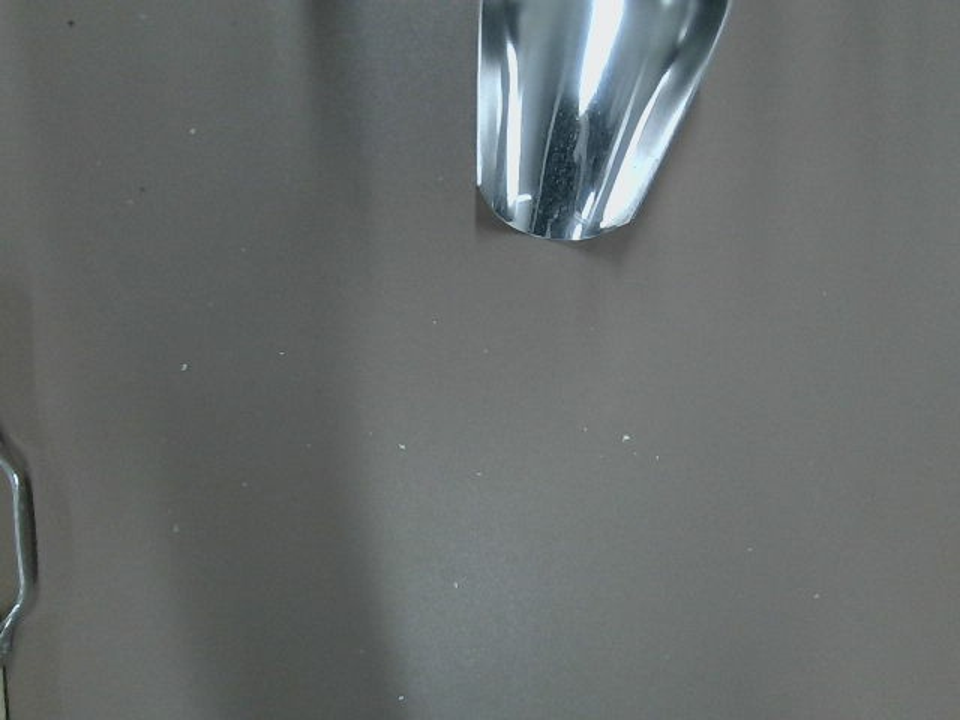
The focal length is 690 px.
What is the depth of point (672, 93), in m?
0.289
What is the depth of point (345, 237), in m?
0.308
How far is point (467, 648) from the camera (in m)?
0.325
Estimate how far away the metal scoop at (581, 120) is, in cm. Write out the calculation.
Physical span ≈ 8.6 cm
Opposite edges: (477, 120), (683, 120)
Span in pixels = 683 - 477 = 206 px
Depth = focal length * physical span / span in pixels = 690 * 8.6 / 206 = 28.8 cm
